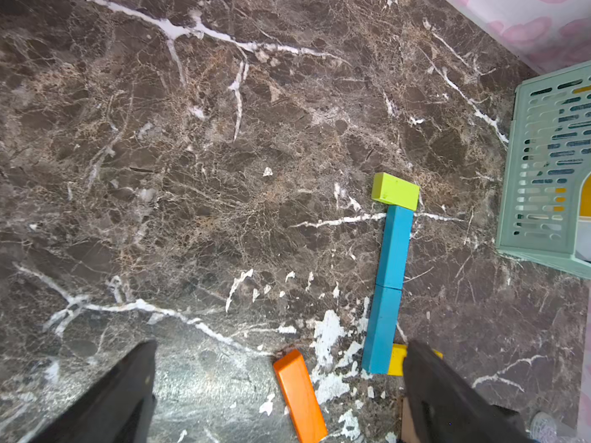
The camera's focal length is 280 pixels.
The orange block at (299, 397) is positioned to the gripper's right.
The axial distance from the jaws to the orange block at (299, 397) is 10.7 centimetres.
